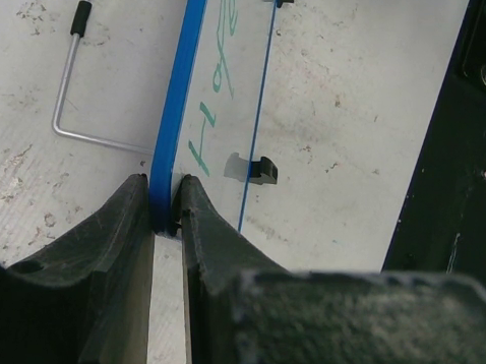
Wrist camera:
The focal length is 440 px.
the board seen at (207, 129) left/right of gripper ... right
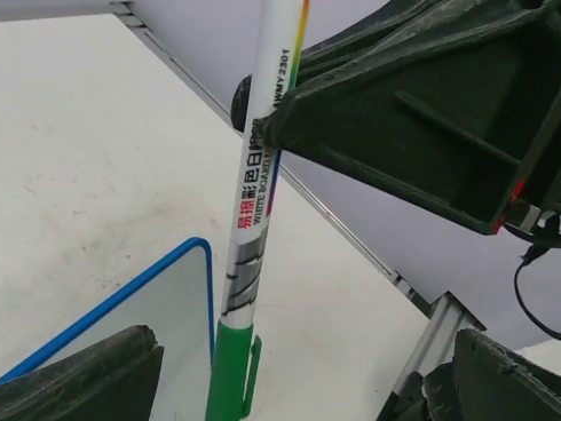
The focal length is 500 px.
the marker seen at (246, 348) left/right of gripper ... left
